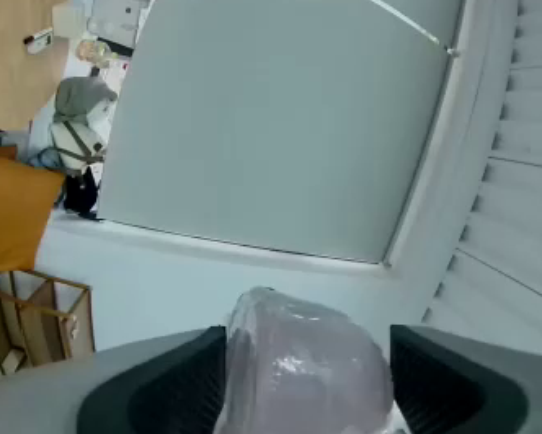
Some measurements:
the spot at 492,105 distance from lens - 1.26 m
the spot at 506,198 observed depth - 1.20 m
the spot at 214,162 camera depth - 1.34 m
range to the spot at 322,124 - 1.40 m
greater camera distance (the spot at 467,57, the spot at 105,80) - The spot at 467,57
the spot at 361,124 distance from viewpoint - 1.44 m
